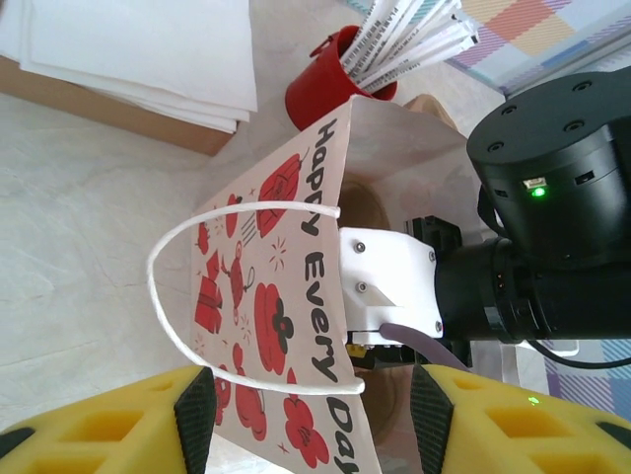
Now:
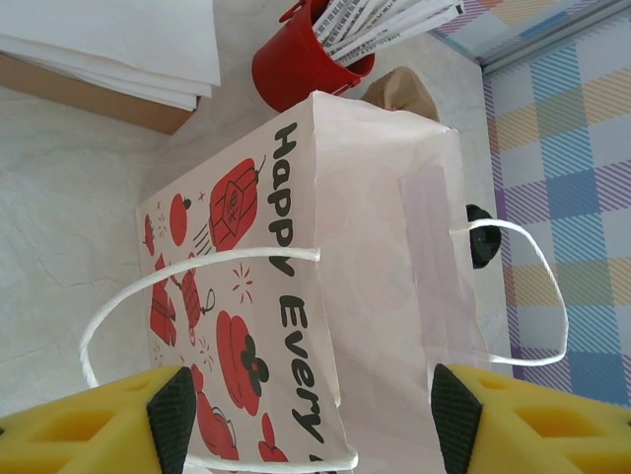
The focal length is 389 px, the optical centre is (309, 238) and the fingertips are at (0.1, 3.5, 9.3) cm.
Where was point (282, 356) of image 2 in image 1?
[304, 309]
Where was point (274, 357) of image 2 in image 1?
[298, 312]
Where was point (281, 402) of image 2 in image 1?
[303, 353]
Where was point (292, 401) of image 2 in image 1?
[311, 350]
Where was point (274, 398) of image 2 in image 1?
[297, 351]
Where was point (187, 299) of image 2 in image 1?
[234, 283]
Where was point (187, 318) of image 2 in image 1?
[233, 300]
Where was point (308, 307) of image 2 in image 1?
[326, 258]
